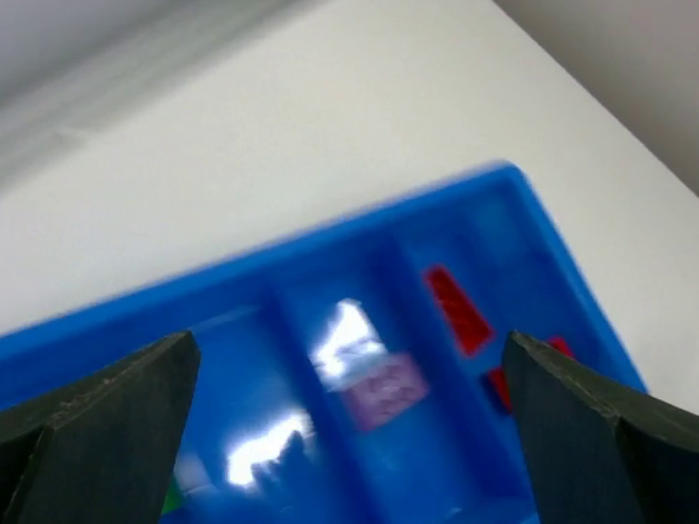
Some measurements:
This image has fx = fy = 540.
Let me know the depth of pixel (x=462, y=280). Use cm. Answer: 41 centimeters
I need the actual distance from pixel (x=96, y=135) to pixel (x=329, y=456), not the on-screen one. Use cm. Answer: 27 centimeters
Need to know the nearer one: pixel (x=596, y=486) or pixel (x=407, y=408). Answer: pixel (x=596, y=486)
